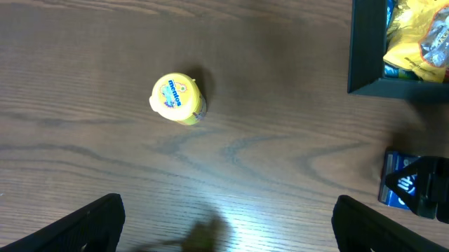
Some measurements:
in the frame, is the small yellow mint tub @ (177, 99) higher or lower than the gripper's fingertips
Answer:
Higher
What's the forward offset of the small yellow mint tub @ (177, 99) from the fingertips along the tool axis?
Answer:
178 mm
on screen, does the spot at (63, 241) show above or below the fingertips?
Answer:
Below
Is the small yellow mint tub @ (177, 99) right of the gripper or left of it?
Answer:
Left
